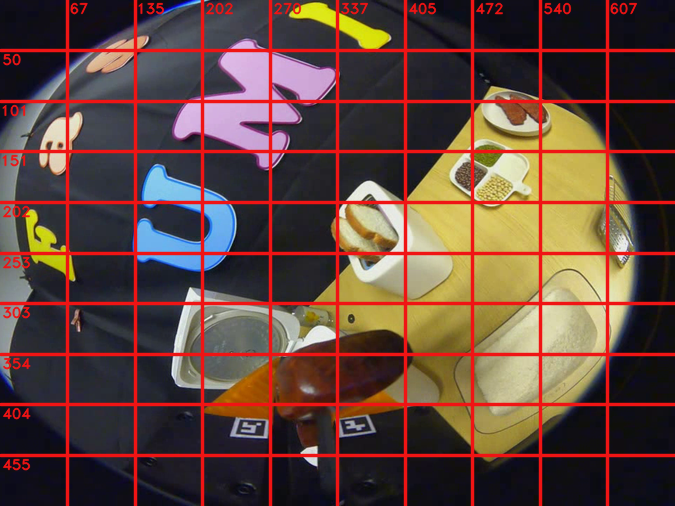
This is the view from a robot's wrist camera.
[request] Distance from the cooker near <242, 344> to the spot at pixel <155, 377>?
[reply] ~68 centimetres
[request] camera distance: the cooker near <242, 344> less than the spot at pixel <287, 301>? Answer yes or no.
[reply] yes
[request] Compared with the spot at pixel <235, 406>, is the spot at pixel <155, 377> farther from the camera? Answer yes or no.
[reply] yes
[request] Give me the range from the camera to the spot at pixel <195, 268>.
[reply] I'd say 56 centimetres.
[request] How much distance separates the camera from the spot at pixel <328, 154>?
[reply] 52 centimetres from the camera.
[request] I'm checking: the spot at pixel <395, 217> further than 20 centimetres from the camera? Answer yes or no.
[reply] yes
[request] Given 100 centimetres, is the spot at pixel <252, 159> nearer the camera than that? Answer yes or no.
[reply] yes
